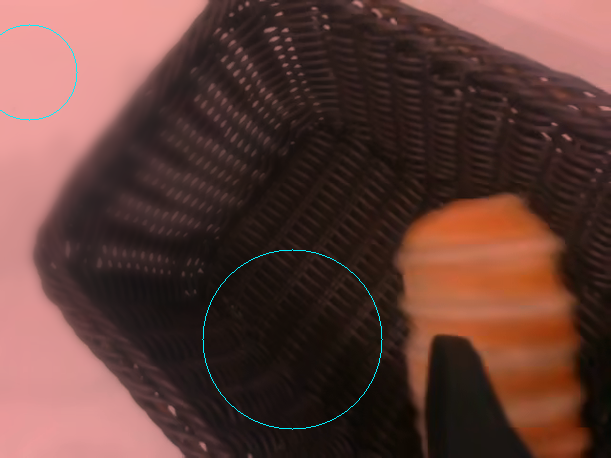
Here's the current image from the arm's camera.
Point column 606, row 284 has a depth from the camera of 10.8 inches.
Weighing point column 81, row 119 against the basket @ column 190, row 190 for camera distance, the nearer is the basket @ column 190, row 190.
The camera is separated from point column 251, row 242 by 13.9 inches.
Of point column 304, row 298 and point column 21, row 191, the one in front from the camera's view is point column 304, row 298.
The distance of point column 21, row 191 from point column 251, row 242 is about 8.3 inches.
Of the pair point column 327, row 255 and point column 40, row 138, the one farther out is point column 40, row 138.
